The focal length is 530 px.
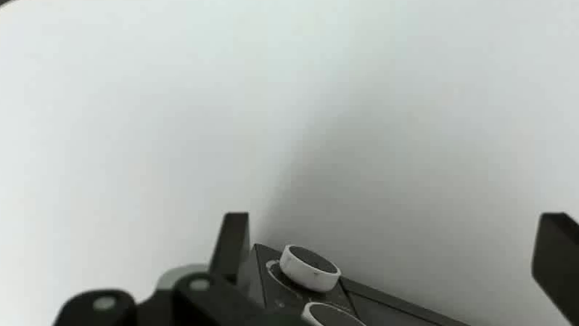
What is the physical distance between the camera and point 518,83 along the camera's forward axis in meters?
0.470

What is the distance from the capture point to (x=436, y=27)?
45.3 cm

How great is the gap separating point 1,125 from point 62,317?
35.9 cm

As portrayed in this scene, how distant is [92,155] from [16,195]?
6.6 centimetres

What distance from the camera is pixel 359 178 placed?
1.500 ft

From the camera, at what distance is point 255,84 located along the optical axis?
0.436 m

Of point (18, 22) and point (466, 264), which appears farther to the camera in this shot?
point (466, 264)

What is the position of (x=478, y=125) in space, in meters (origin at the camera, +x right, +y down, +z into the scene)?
(0.167, -0.033, 0.469)

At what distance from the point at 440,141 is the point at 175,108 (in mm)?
228

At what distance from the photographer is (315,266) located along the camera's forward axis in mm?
360

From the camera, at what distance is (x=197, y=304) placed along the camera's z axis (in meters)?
0.107

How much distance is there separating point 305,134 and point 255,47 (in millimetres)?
82

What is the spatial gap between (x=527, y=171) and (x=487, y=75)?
96mm

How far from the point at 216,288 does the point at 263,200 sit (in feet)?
1.091

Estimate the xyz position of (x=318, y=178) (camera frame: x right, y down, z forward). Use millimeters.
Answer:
(25, 14, 452)

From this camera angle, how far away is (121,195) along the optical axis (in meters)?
0.429

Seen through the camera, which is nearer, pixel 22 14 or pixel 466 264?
pixel 22 14

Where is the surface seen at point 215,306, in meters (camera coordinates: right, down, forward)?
(-0.015, 0.029, 0.107)

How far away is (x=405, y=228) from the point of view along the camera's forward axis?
0.468m

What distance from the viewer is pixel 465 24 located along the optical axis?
456mm
